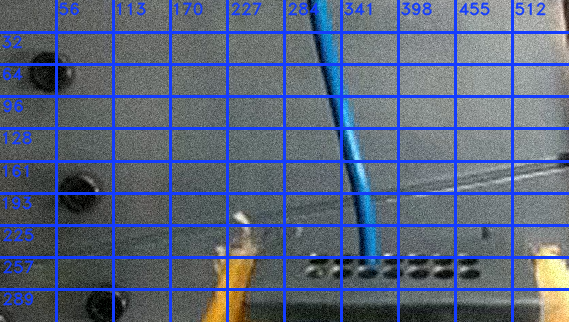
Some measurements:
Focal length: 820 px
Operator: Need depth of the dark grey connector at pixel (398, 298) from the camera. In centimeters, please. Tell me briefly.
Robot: Roughly 10.3 cm from the viewpoint.
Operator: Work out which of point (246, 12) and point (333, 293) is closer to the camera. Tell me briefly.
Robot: Point (333, 293) is nearer the lens.
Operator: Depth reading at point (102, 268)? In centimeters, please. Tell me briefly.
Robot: Estimated at 21.8 cm.
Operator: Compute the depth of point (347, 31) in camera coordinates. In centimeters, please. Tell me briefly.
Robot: Roughly 20.4 cm.
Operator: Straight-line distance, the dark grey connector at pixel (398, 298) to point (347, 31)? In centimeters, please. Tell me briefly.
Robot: Roughly 11.3 cm.
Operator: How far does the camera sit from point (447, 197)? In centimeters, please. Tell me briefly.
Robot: 21.0 cm from the camera.
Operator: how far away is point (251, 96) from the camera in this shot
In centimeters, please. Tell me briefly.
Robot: Close to 20.8 cm.
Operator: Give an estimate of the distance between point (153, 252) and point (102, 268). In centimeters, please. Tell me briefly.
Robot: Estimated: 1.4 cm.
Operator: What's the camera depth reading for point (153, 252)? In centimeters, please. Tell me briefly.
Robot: Roughly 21.6 cm from the viewpoint.
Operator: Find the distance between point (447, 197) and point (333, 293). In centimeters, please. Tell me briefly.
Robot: approx 11.1 cm
